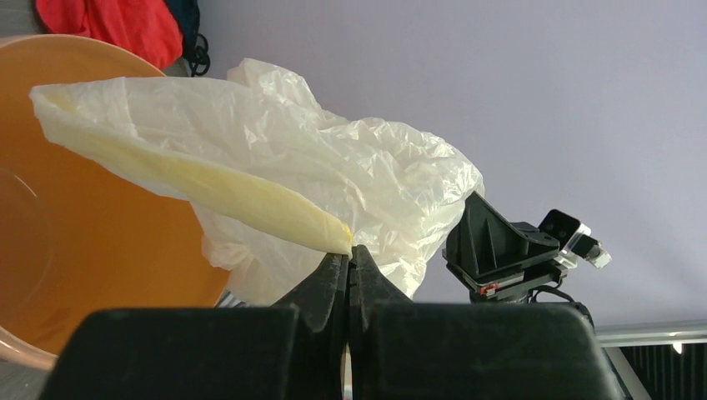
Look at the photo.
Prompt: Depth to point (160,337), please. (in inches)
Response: ~1.2 inches

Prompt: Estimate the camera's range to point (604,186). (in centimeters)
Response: ~65.6 centimeters

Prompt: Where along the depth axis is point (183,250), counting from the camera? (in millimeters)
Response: ~374 millimeters

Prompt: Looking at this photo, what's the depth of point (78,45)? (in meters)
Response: ~0.249 meters

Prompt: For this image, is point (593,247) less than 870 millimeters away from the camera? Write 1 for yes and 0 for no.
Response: 1

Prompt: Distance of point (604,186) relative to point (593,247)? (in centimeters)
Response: ~36.8 centimeters

